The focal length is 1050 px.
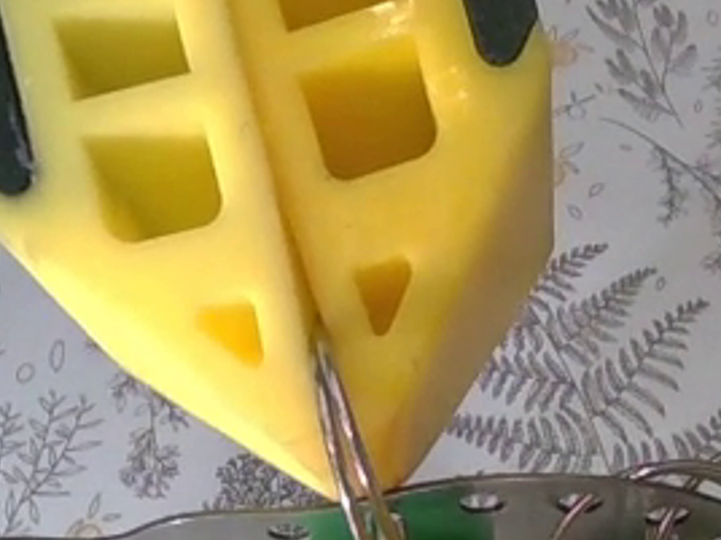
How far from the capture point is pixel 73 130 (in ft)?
0.294

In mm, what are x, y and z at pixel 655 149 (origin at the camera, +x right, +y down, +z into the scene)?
(104, -43, 369)

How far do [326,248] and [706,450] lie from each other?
0.246 m

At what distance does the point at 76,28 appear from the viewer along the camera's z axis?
0.092 metres

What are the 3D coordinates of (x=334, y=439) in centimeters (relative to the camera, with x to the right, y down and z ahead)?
(-0.2, 1.4, 8.4)

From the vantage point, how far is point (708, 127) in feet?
1.220

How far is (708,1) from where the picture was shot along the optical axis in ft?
1.338

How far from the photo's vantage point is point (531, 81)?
88mm

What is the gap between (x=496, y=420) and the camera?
31.5 cm

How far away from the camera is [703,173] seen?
0.360 meters

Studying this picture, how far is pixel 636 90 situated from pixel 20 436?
0.804 feet

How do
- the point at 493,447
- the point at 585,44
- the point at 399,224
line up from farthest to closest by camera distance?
the point at 585,44 > the point at 493,447 > the point at 399,224

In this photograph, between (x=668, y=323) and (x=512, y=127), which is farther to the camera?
(x=668, y=323)

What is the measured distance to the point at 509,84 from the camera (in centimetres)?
8.8

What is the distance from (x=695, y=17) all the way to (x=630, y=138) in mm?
69

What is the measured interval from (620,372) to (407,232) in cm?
24.8

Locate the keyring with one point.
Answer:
(361,466)

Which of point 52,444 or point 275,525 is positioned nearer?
point 275,525
